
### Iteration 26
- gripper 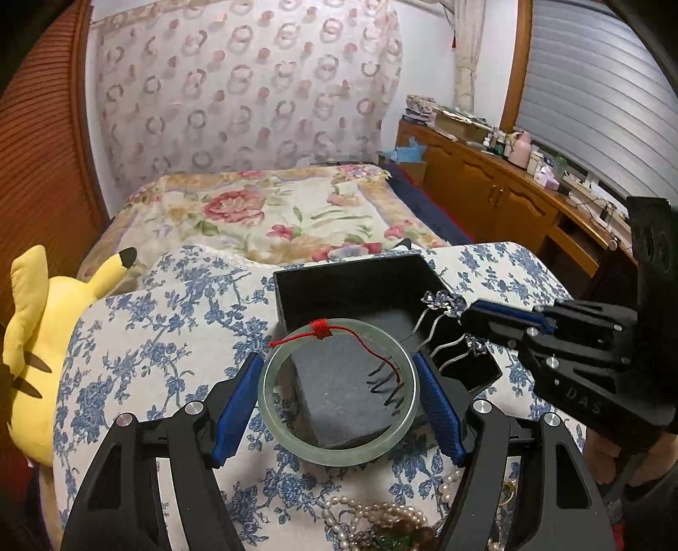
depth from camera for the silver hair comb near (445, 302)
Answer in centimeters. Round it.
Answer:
18 cm
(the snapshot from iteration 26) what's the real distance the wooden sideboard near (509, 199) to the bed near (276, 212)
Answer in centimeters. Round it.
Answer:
120 cm
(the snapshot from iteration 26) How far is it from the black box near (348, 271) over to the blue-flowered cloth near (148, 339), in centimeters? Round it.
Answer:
20 cm

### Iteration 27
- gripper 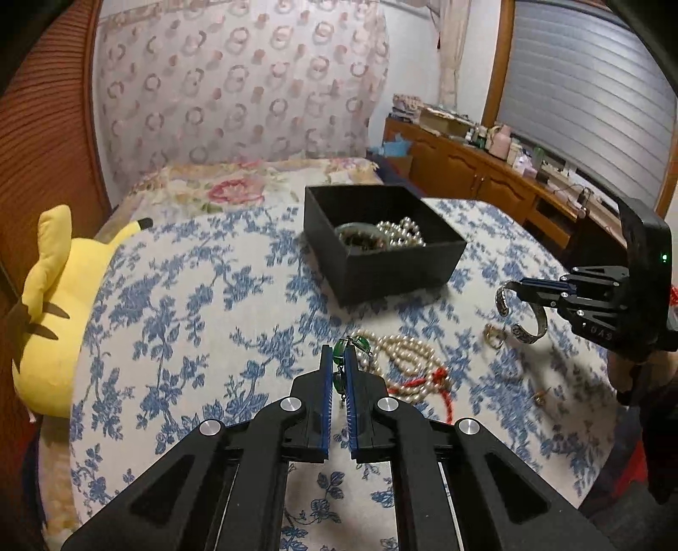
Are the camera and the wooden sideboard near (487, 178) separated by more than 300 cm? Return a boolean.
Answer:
false
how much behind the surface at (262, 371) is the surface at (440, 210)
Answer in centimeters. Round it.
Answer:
22 cm
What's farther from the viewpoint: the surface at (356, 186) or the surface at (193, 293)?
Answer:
the surface at (356, 186)
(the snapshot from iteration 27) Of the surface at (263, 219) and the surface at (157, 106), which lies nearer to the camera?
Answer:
the surface at (263, 219)
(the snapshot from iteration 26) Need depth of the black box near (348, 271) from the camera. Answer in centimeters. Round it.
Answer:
21 cm
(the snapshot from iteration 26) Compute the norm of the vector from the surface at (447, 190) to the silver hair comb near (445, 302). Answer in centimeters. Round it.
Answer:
168 cm
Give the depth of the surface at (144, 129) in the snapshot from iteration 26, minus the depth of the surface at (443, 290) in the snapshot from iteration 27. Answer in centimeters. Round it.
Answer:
94 cm
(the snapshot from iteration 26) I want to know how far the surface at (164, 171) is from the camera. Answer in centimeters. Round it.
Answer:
149 cm
